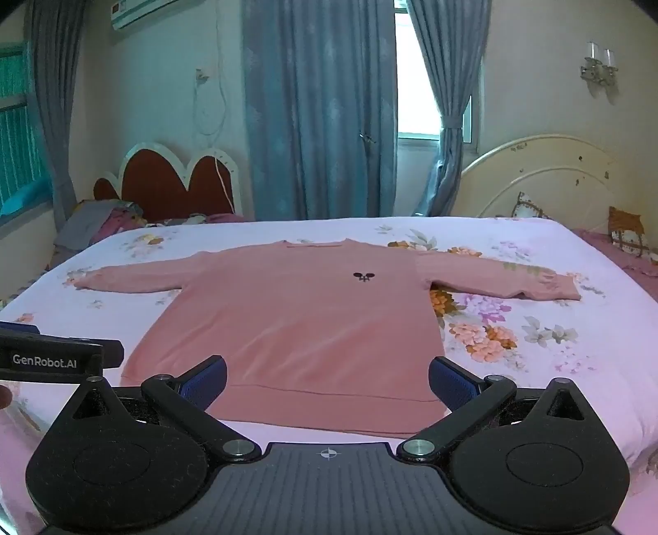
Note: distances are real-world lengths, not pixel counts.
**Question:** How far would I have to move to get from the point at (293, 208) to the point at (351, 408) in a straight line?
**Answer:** Approximately 1.59 m.

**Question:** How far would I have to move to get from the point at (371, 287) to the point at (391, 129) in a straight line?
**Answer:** Approximately 1.23 m.

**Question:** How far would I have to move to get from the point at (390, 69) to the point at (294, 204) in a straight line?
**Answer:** Approximately 0.97 m.

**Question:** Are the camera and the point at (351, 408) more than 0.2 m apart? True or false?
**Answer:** True.

